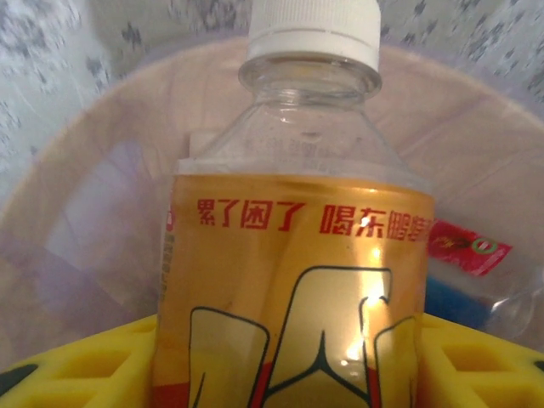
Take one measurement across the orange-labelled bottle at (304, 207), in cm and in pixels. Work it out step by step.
Actual size ≈ 5.4 cm
Edges: (172, 195), (433, 220)
Apparent size = √((433 − 172)² + (220 − 195)²) = 262 px
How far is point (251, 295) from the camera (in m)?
0.058
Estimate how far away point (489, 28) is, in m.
0.334
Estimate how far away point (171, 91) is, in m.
0.184
